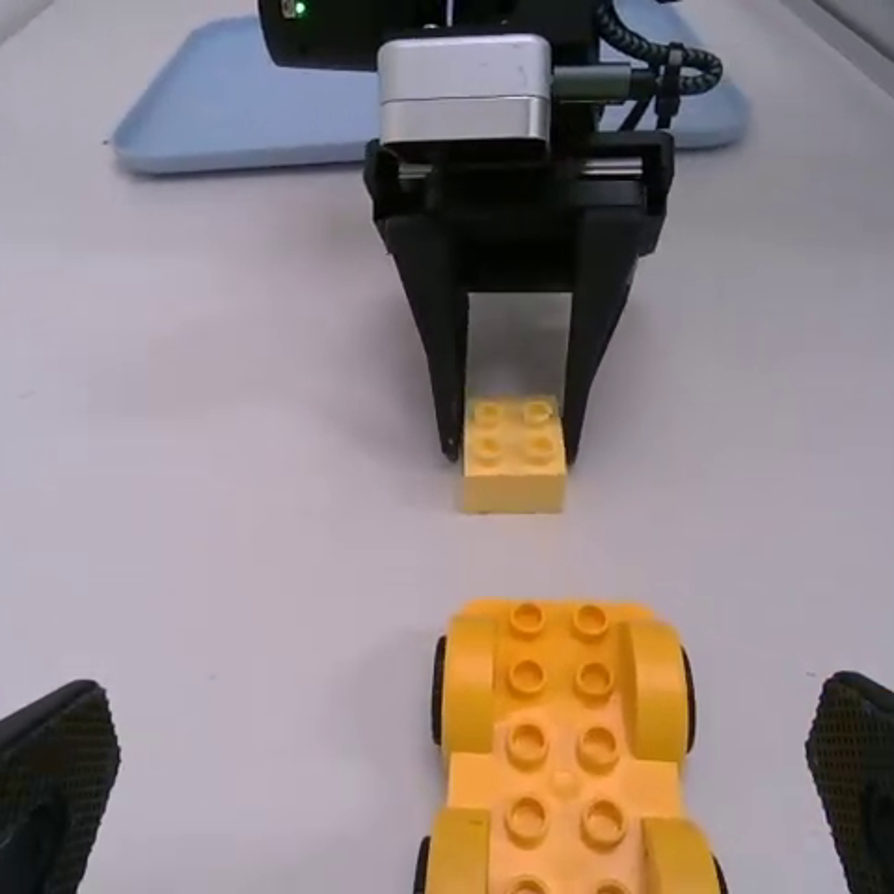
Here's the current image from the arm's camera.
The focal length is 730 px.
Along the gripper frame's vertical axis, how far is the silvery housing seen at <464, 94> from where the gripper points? up 7.4 centimeters
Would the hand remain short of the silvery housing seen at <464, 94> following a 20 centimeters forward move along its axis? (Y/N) N
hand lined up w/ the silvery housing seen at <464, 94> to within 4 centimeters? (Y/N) N
